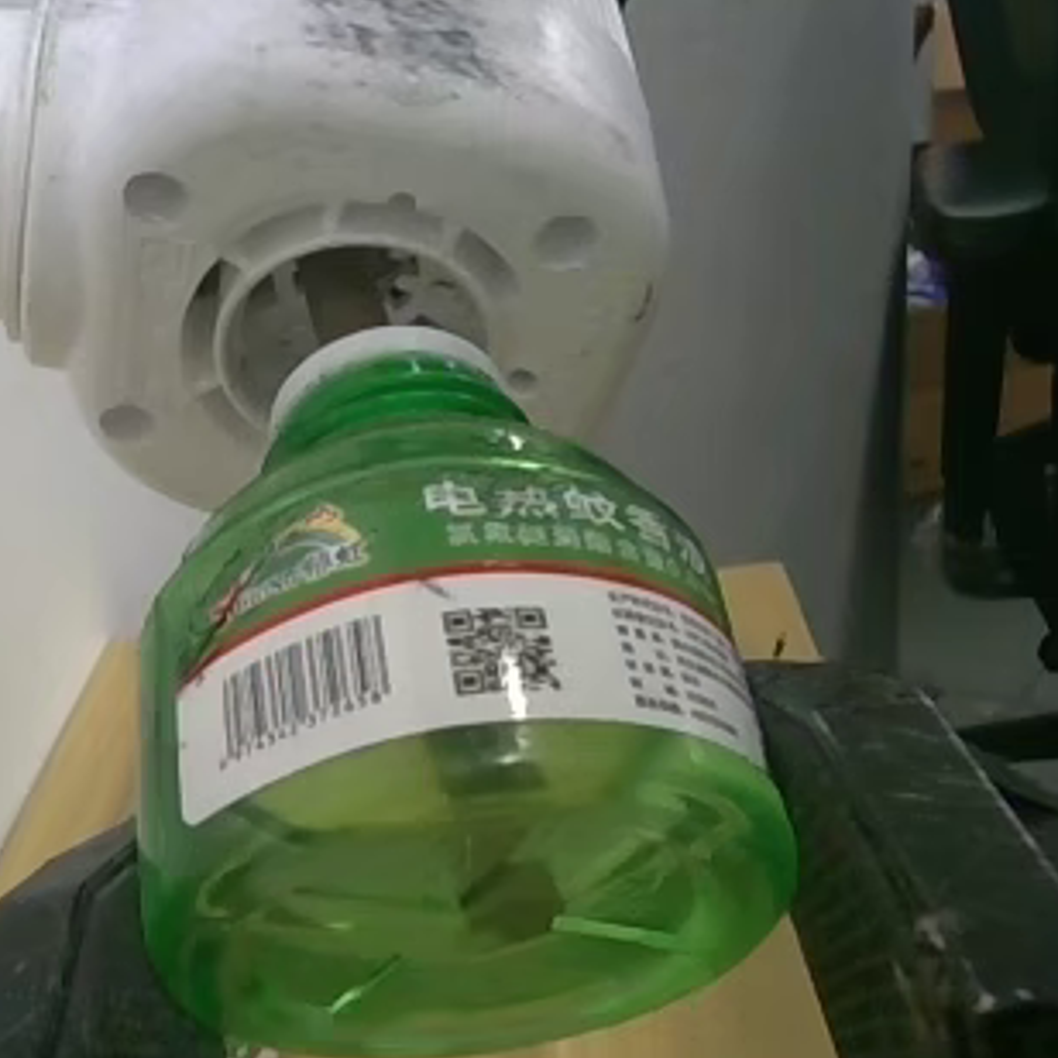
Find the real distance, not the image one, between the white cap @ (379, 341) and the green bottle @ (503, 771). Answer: The estimated distance from the green bottle @ (503, 771) to the white cap @ (379, 341) is 42 millimeters.
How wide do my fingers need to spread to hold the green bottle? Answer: A gripper closing on the green bottle needs an opening of about 38 millimeters.
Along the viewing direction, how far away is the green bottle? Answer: The photo places the green bottle at a depth of 74 millimeters.
